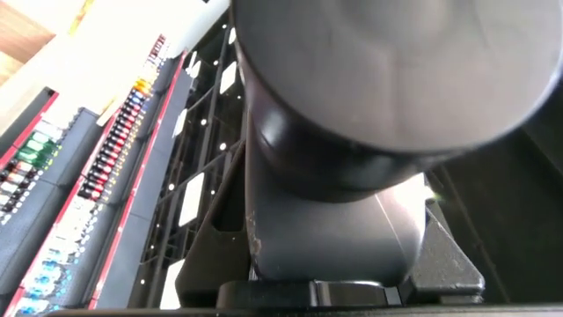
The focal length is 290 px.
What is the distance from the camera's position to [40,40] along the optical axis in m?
0.733

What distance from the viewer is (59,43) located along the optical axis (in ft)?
2.376

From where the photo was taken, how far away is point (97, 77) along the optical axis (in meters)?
0.834

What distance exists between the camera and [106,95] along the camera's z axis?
87.4cm

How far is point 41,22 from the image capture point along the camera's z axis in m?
0.703
